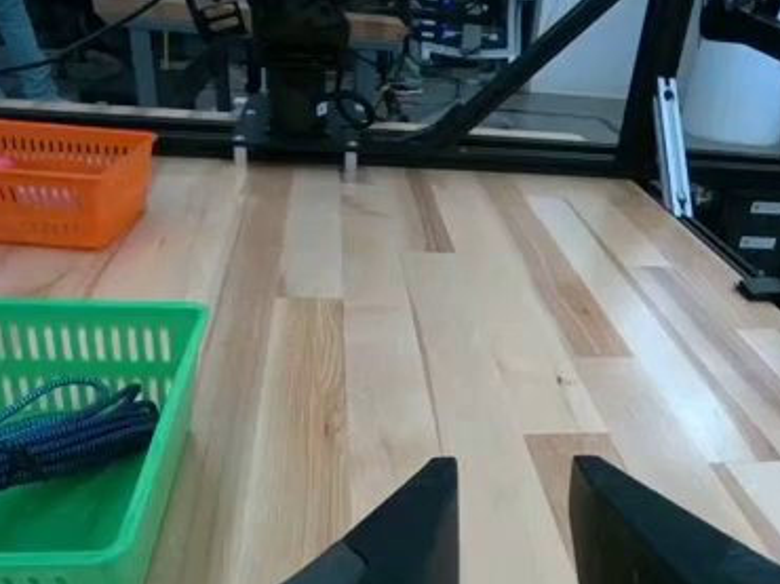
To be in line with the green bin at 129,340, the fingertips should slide 161 mm left.
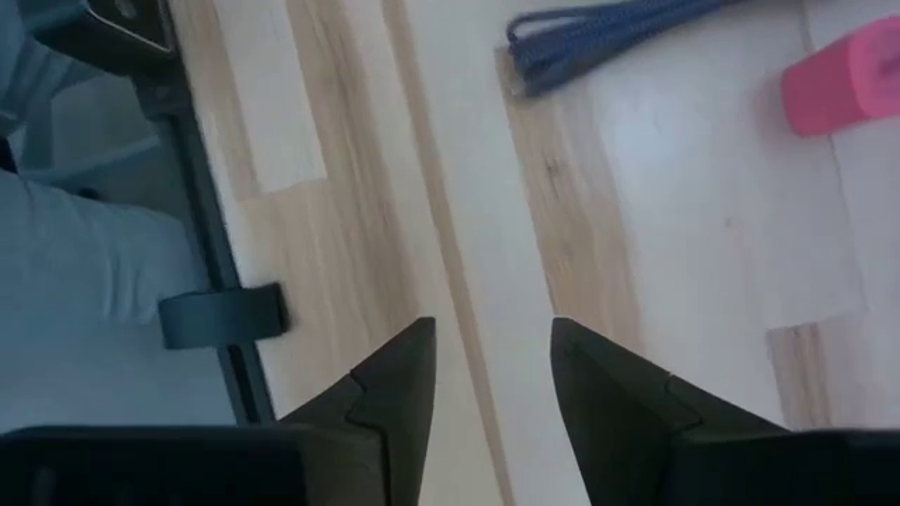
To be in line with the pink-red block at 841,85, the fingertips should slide 132 mm right.
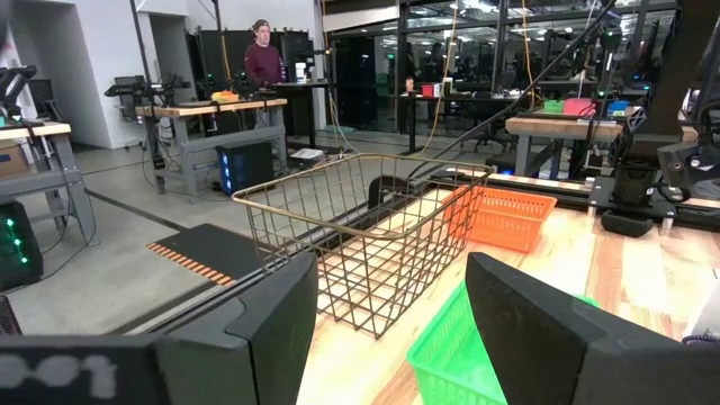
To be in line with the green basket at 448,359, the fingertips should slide 63 mm right.
